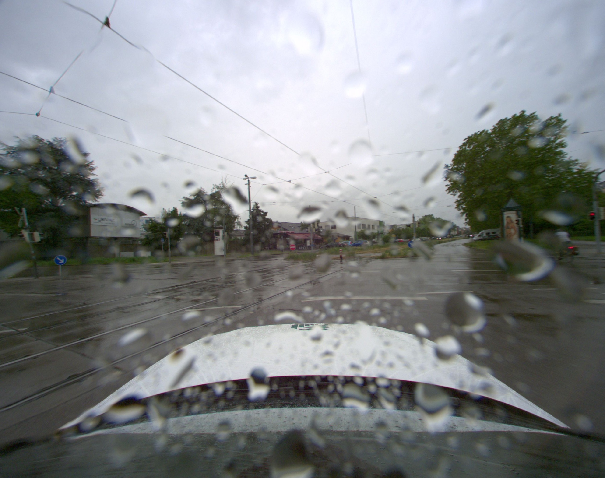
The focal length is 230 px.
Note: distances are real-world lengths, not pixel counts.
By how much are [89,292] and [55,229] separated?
117ft

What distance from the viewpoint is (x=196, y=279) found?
1036 cm

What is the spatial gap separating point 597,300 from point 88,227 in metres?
51.4

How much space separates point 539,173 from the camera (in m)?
27.4

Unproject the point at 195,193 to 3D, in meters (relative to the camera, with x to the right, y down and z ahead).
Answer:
(-31.90, -12.39, 64.61)

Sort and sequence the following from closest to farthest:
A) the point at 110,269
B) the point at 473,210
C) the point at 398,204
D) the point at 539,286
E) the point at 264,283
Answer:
the point at 539,286
the point at 264,283
the point at 398,204
the point at 110,269
the point at 473,210

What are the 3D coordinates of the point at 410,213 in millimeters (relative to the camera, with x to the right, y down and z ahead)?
(8086, -1870, 17693)

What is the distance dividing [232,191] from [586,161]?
151 ft

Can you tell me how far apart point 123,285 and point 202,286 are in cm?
369

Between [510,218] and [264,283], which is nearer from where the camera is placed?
[264,283]

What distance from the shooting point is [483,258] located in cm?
1358

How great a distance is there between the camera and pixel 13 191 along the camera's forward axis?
25160 mm

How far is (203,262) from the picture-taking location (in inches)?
1580

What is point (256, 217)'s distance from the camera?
38785mm

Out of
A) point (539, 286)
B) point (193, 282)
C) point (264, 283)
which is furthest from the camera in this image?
point (193, 282)

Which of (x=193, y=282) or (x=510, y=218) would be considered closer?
(x=193, y=282)

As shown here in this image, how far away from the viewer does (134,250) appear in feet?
122

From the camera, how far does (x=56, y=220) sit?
112 feet

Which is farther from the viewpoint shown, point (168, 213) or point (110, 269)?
point (168, 213)

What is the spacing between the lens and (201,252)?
40.1 meters

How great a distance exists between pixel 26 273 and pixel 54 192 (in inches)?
1187

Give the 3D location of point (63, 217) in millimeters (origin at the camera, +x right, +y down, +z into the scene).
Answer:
(-39218, -3279, 36536)

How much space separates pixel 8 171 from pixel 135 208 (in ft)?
50.7
